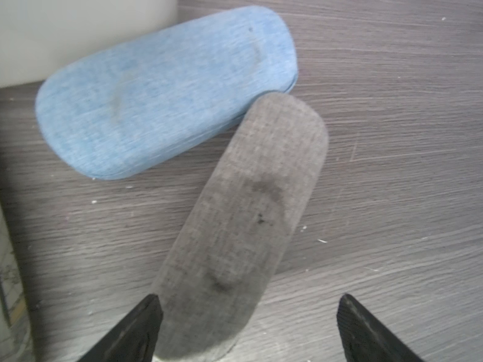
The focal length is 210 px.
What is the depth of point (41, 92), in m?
0.102
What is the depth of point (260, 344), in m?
0.140
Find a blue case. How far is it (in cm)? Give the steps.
Pixel: (129, 106)
Edges: (46, 141), (292, 41)
Size in pixels = sqrt((292 - 46)^2 + (141 - 41)^2) = 266 px
Real size ≈ 14.6 cm
Distance from the camera = focal length * real size / size in pixels = 210 * 14.6 / 266 = 11.5 cm
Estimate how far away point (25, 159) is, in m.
0.125
